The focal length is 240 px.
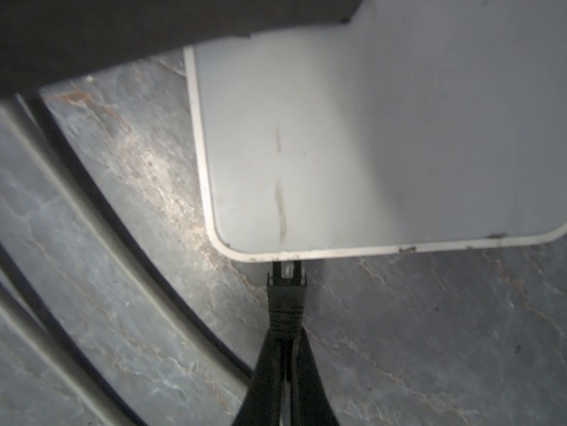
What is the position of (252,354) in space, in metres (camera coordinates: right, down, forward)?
(-0.013, 0.055, 0.102)

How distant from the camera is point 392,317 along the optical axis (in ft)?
0.321

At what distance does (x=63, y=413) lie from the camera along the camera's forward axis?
109mm

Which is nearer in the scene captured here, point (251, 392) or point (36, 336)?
point (251, 392)

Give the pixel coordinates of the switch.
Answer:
(399, 147)

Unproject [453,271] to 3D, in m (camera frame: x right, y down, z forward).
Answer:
(0.066, 0.021, 0.093)

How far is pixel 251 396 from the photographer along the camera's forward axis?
0.063 meters

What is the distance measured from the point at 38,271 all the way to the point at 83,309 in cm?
2.1

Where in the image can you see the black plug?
(286,291)

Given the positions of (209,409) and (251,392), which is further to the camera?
(209,409)

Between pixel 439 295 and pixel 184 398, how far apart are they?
0.377ft

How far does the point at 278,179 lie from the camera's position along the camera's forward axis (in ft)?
0.234

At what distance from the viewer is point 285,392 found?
8.1cm

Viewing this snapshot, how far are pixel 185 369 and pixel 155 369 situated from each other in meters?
0.013

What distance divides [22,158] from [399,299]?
147 mm

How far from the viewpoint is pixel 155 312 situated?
0.097 m

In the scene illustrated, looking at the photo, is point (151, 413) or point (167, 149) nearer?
point (167, 149)

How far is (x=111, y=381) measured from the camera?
105mm

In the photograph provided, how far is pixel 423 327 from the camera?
0.099 meters
